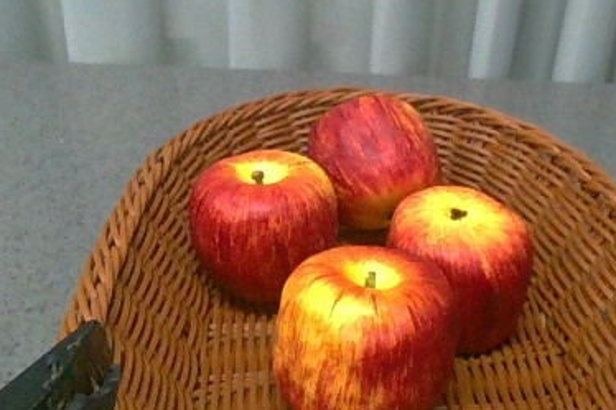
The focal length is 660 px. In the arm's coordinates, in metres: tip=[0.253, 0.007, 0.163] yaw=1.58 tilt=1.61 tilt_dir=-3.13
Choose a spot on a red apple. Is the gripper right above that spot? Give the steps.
Red apple: at (266, 203)
Where the gripper would land: below the picture
Gap right in the picture ≈ -0.028 m
Gap up in the picture ≈ 0.177 m
Picture right, in the arm's axes = (cos(yaw), sin(yaw)) = (cos(1.58), sin(1.58)) = (-0.009, 1.000)
Picture up, in the arm's axes = (-sin(yaw), cos(yaw)) = (-1.000, -0.009)
Move = gap right × picture right + gap up × picture up = -0.028 × (-0.009, 1.000) + 0.177 × (-1.000, -0.009) = (-0.177, -0.030) m
Target = tip + move = (0.253, 0.007) + (-0.177, -0.030) = (0.076, -0.023) m
Length of the move = √((-0.177)² + (-0.030)²) = 0.180 m
Lined up (within 0.02 m)? 0.180 ≥ 0.02, so no
